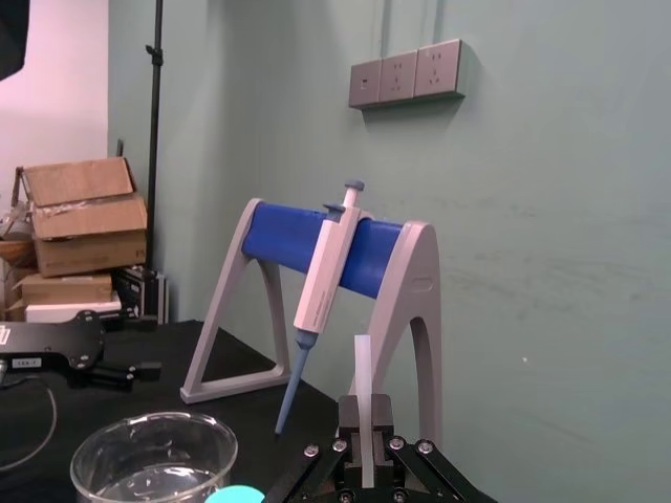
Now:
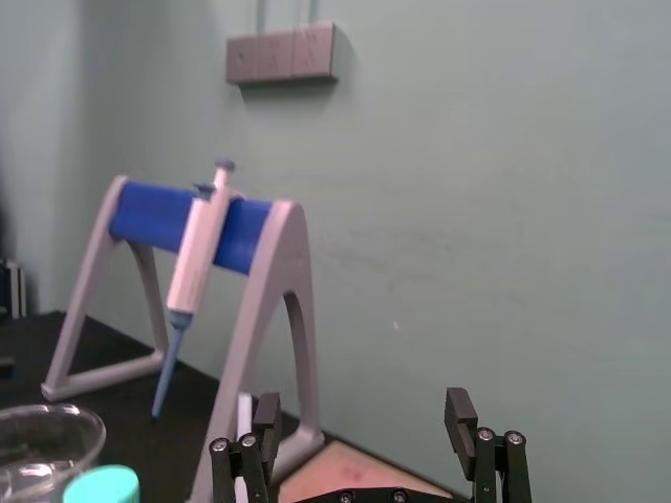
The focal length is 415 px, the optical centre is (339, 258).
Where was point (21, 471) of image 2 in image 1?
[165, 470]
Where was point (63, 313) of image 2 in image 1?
[200, 324]
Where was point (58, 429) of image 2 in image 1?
[197, 434]
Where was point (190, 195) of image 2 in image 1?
[319, 215]
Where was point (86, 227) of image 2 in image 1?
[219, 245]
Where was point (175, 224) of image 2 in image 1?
[303, 244]
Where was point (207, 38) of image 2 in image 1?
[332, 67]
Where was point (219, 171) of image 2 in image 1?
[349, 192]
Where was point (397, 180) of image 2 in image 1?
[530, 200]
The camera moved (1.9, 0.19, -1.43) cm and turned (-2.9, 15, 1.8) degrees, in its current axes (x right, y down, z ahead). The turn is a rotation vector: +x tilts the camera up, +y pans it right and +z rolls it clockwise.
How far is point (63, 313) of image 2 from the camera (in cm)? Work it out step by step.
Same point in image 1: (200, 324)
Lens distortion: small
Corrected for the turn = (200, 324) rotated by (2.9, -15, -1.8) degrees = (68, 317)
Parallax in x = 68 − 63 = 5 px, too small to triangulate
Depth ≈ 75.5 cm
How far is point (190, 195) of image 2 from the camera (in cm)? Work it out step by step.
Same point in image 1: (319, 215)
Lens distortion: small
Corrected for the turn = (319, 215) rotated by (2.9, -15, -1.8) degrees = (204, 193)
Parallax in x = 204 − 190 = 14 px
Pixels from centre = 204 − 339 = -135 px
Depth = (focal length × move right − pixels from centre × move ahead) ÷ parallax = (415 × 1.9 − (-135) × (-1.43)) ÷ 14 = (788.5 − 193.05) ÷ 14 = 595.45 ÷ 14 = 42.5 cm
